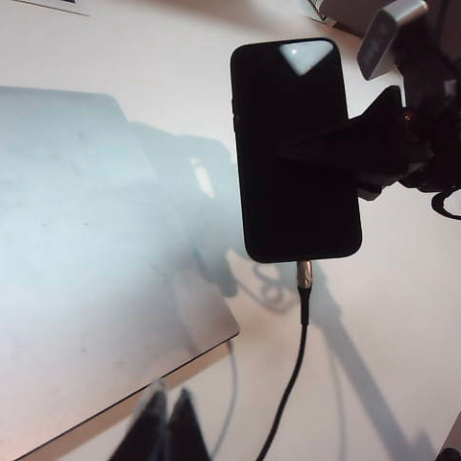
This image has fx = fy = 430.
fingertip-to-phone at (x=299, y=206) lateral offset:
right: 2.6 in
